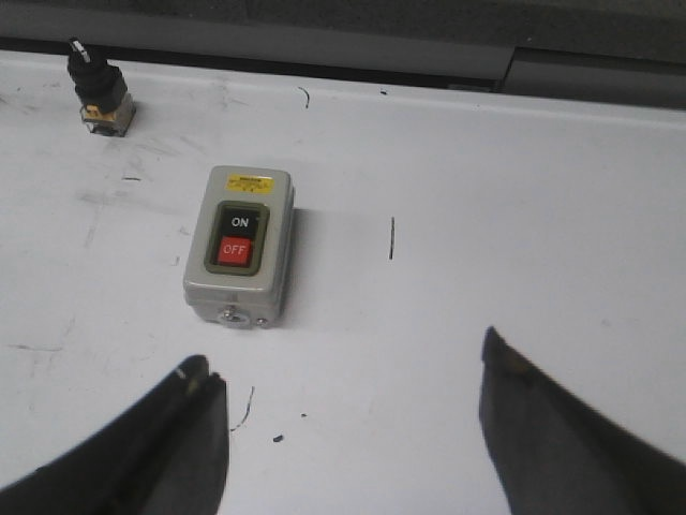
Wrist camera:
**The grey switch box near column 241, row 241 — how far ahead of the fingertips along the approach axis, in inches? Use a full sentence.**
Projected onto the approach axis, the distance from the fingertips to the grey switch box near column 241, row 241 comes to 8.1 inches.

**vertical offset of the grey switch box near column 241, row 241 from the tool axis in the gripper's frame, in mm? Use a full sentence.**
In the tool frame, the vertical correction needed to align with the grey switch box near column 241, row 241 is 41 millimetres down.

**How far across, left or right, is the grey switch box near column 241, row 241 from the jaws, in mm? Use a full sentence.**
The left/right displacement of the grey switch box near column 241, row 241 relative to the tool tip is 65 millimetres to the left.

